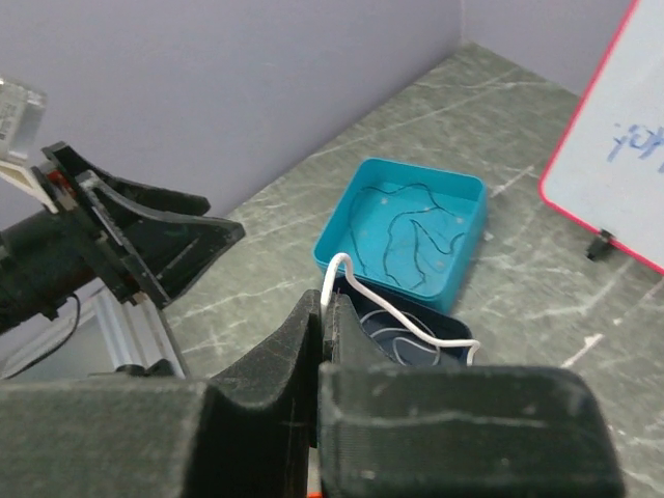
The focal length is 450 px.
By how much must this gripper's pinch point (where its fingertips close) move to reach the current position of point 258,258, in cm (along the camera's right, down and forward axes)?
(-11.0, -0.3, 54.3)

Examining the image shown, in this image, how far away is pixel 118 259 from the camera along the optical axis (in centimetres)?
29.4

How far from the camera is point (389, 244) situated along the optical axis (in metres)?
0.633

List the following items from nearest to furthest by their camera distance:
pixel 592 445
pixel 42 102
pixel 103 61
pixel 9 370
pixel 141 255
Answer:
pixel 592 445 < pixel 42 102 < pixel 141 255 < pixel 103 61 < pixel 9 370

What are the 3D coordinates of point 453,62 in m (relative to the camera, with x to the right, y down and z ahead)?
(0.218, -0.332, 0.791)

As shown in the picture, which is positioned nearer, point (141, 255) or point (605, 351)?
point (141, 255)

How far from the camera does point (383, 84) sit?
794 millimetres

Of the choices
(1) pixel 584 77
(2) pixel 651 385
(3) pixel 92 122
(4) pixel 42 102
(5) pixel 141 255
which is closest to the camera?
(4) pixel 42 102

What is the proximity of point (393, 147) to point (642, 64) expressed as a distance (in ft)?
1.161

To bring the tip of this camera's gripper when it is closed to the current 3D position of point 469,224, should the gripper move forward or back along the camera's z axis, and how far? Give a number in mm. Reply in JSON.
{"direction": "forward", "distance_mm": 400}

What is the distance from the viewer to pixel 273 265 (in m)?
0.678

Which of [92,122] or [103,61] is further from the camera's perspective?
[92,122]

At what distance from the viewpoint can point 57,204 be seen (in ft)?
0.870

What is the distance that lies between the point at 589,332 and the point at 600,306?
35mm

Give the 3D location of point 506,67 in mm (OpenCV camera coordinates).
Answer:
(296, -306, 747)

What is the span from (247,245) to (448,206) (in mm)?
313

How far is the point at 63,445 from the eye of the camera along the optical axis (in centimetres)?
3.1

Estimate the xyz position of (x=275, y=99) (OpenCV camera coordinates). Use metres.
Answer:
(-0.087, -0.231, 0.696)

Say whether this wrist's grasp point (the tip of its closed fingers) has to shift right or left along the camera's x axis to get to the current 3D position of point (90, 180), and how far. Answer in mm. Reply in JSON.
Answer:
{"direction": "left", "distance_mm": 136}

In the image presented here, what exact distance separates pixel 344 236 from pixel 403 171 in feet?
0.414

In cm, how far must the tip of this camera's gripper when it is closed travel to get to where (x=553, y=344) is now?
44.3

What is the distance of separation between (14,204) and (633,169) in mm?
748

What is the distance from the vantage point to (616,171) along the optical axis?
1.635ft

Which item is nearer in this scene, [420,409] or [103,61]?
[420,409]

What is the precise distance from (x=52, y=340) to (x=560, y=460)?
0.844 metres

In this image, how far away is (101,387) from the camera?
1.35 inches

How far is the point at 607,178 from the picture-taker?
1.665 ft
